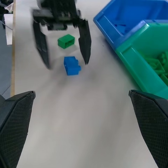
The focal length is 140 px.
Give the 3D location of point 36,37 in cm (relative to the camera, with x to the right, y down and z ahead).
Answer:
(-6.8, -6.6, 19.2)

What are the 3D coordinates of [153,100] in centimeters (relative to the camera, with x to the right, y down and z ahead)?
(3.8, 0.9, 7.9)

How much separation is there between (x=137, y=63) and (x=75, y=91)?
0.348 ft

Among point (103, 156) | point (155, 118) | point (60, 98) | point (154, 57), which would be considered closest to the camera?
point (155, 118)

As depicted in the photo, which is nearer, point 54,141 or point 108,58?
point 54,141

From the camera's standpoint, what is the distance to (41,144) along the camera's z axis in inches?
6.14

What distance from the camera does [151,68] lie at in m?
0.207

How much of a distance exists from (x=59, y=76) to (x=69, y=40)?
8.8 centimetres

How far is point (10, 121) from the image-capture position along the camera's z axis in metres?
0.062

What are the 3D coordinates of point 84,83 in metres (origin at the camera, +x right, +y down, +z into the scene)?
(0.001, -0.001, 0.228)

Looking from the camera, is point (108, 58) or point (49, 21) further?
point (108, 58)

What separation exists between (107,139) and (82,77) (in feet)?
0.356

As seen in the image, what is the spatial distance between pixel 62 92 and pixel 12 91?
7.2cm

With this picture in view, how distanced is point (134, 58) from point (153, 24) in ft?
0.201

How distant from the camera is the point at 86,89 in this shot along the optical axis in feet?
0.723

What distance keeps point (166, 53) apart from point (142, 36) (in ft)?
0.211

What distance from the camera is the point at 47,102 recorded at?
19.5 cm

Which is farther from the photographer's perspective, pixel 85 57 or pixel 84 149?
pixel 85 57

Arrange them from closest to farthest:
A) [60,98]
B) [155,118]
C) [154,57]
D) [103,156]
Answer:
1. [155,118]
2. [103,156]
3. [60,98]
4. [154,57]

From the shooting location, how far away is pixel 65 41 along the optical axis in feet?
0.895

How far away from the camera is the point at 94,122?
7.23 inches

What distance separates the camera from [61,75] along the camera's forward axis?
0.766 feet

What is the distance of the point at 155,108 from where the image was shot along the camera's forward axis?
0.075m
